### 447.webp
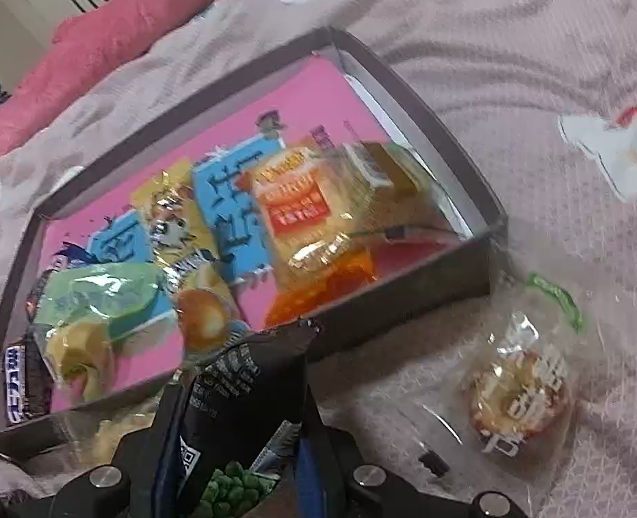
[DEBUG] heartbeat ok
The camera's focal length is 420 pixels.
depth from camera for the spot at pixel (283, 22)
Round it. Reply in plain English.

Close to 14 inches.

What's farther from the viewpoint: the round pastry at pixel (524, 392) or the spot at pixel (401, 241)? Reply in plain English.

The spot at pixel (401, 241) is the farther one.

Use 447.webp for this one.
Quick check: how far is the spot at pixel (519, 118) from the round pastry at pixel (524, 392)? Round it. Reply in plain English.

~6 inches

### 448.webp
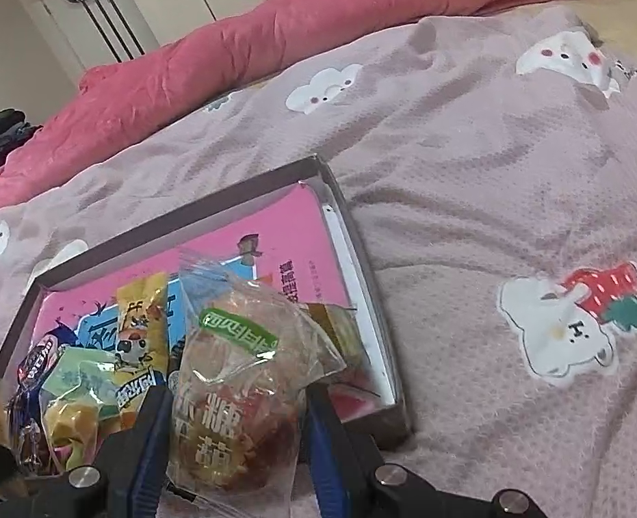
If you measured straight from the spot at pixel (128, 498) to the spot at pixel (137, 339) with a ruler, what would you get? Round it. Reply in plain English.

It's about 6 inches.

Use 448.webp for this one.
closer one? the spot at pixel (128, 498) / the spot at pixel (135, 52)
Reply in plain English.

Closer: the spot at pixel (128, 498)

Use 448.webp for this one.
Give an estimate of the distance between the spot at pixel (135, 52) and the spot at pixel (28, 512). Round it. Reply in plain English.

Just about 139 inches.

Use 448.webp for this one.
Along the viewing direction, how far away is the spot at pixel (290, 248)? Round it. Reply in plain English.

Approximately 12 inches.

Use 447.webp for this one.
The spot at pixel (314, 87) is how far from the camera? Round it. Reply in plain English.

I'd say 11 inches.

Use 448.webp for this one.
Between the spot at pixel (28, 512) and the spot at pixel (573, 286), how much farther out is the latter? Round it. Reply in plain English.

Estimated 6 inches.

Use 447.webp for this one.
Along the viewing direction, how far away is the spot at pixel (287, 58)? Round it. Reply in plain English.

11 inches.

